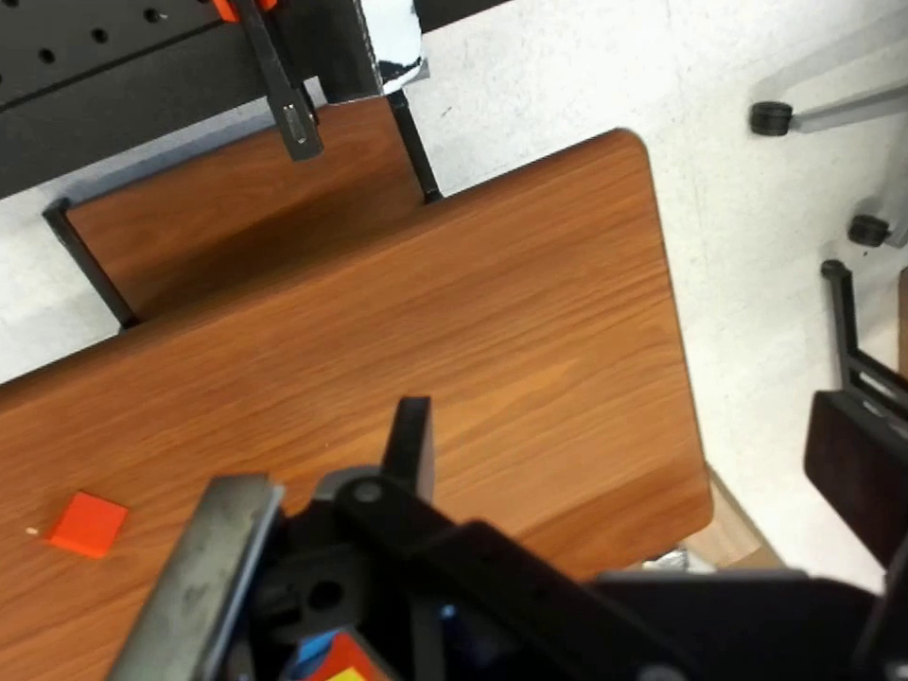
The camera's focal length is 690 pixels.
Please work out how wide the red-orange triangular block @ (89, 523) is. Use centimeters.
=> That'd be about 3.0 cm.
